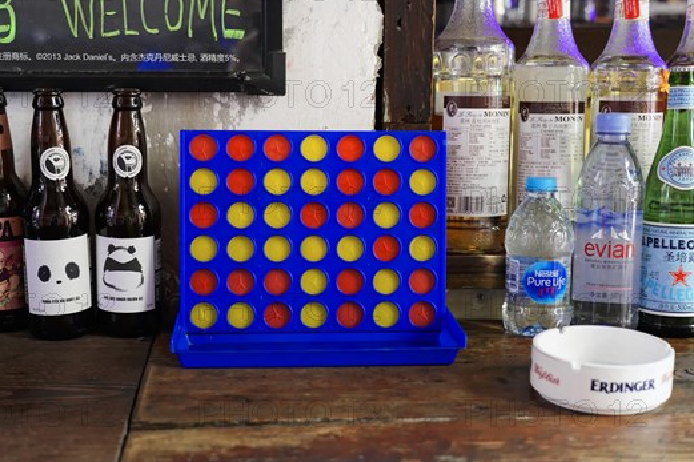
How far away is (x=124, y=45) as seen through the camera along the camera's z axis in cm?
125

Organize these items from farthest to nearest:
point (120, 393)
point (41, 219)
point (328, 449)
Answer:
point (41, 219) → point (120, 393) → point (328, 449)

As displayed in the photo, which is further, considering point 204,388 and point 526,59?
point 526,59

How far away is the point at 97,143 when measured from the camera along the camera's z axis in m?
1.30

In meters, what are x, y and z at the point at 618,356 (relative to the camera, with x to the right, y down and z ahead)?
(0.32, 0.15, 1.05)

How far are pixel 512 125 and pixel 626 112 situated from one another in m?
0.16

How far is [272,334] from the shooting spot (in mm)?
1147

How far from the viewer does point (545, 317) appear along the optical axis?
4.09 feet

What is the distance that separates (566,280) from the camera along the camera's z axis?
118 cm

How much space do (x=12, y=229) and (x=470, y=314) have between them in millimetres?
671

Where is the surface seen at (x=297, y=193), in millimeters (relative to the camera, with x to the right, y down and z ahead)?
(-63, -48, 1146)

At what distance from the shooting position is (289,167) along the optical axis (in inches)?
45.0

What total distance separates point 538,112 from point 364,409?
55 centimetres

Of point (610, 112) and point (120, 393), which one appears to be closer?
point (120, 393)

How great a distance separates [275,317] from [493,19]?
1.79 feet

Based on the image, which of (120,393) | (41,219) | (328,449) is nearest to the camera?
(328,449)

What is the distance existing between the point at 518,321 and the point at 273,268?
14.3 inches

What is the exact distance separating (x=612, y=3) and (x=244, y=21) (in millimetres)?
2362

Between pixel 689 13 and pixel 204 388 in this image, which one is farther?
pixel 689 13

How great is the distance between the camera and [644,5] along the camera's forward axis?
128cm

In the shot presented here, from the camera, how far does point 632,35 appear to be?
130 centimetres

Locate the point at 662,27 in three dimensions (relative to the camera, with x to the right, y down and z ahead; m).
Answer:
(1.12, -0.72, 3.21)

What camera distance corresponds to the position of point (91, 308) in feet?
4.02
